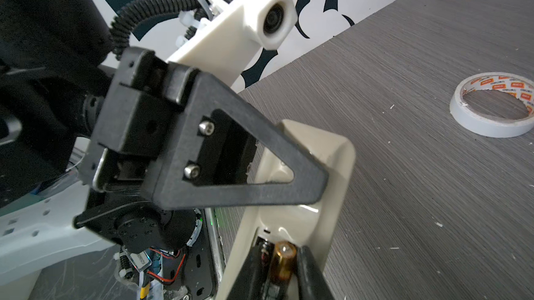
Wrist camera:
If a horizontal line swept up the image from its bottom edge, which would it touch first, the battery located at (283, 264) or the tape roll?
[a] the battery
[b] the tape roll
[a]
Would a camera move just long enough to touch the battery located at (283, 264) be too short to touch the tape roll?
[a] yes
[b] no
[a]
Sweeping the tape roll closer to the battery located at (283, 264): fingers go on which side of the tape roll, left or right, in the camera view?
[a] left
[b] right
[b]
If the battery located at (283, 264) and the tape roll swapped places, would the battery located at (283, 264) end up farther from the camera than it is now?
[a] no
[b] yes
[b]
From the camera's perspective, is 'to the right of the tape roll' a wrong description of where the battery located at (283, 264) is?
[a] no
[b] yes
[b]
